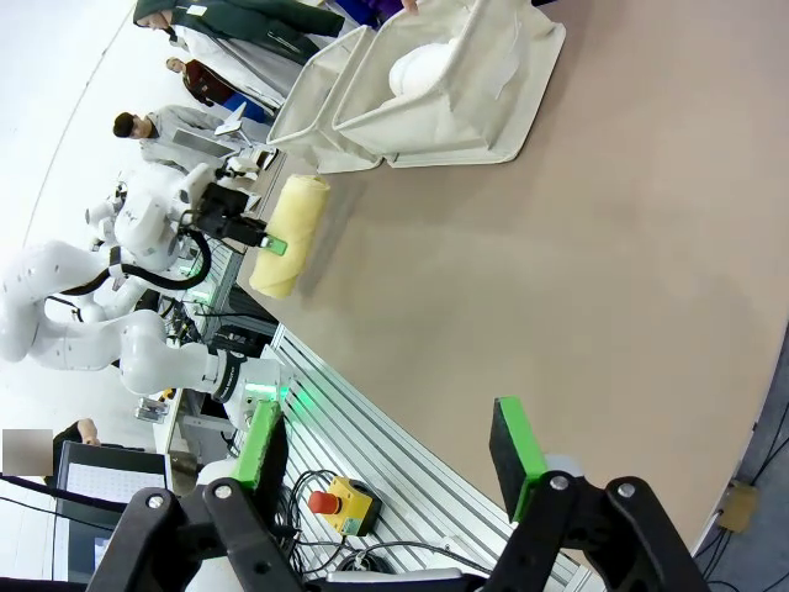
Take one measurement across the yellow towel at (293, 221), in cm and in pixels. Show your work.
Physical size ≈ 22.1 cm
Opposite edges: (267, 295), (310, 177)
Size in the image = √((310 - 267)² + (295 - 177)²) = 126 px
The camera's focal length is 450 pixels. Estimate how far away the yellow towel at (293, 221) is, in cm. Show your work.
Distance from the camera = focal length × physical size / size in the image = 450 × 22.1 / 126 = 78.9 cm
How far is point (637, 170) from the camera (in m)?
0.347
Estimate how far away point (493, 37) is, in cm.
41.1
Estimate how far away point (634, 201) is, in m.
0.344
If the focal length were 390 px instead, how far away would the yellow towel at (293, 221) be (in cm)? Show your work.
Distance from the camera = focal length × physical size / size in the image = 390 × 22.1 / 126 = 68.4 cm
